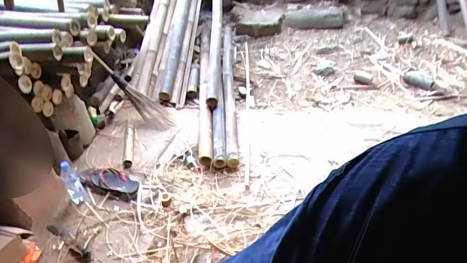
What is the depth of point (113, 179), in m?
1.80
